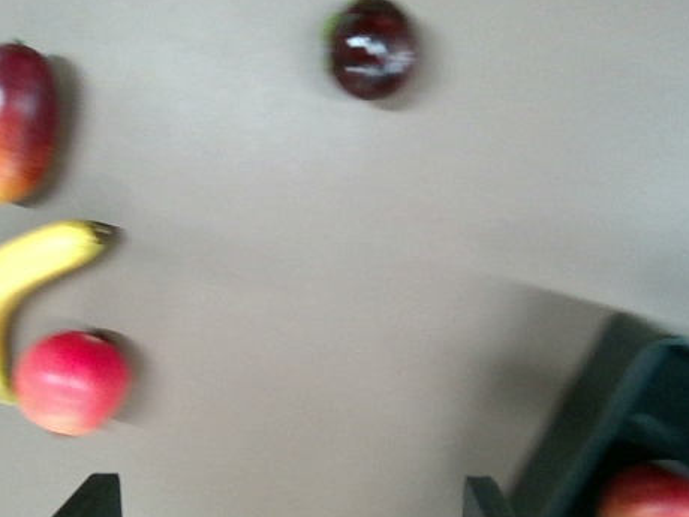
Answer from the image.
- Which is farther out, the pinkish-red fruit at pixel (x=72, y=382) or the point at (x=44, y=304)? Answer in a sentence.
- Seen from the camera, of the pinkish-red fruit at pixel (x=72, y=382) and the point at (x=44, y=304) the further one is the point at (x=44, y=304).
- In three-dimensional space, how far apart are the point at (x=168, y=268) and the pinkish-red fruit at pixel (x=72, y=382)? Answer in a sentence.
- The vector from the point at (x=168, y=268) to the pinkish-red fruit at pixel (x=72, y=382) has a length of 0.109m.
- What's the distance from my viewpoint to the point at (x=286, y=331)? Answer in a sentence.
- The camera's distance to the point at (x=286, y=331) comes out to 0.443m.
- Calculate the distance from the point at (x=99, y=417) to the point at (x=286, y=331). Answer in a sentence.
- The real-world distance between the point at (x=99, y=417) and the point at (x=286, y=331) is approximately 0.156m.
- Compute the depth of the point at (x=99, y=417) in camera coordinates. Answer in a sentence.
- The point at (x=99, y=417) is at a depth of 0.430m.
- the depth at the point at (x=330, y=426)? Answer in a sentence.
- The depth of the point at (x=330, y=426) is 0.449m.
